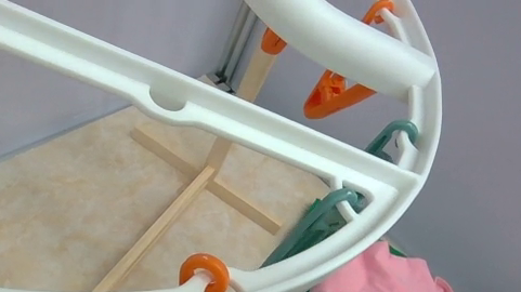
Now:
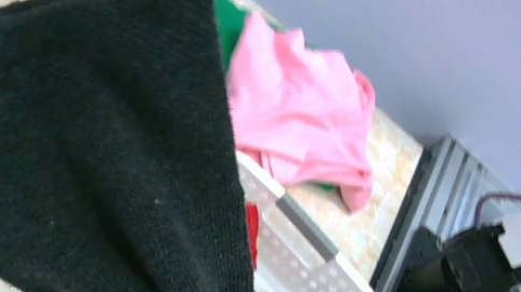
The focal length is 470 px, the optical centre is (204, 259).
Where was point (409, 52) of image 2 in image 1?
[493, 260]
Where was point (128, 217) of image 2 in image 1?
moved
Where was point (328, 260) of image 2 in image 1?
out of view
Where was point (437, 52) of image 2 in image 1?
[520, 264]
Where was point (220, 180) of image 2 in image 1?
moved
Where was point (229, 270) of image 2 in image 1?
moved
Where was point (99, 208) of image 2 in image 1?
out of view
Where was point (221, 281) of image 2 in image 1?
moved
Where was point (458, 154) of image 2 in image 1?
out of view
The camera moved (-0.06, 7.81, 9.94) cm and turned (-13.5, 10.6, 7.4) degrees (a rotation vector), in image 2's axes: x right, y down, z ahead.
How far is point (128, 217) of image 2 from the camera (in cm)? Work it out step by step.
In image 1: it moved, so can't triangulate
Depth ≈ 10.5 cm
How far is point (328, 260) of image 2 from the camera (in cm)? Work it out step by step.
In image 1: out of view, so can't triangulate
Depth ≈ 46.2 cm
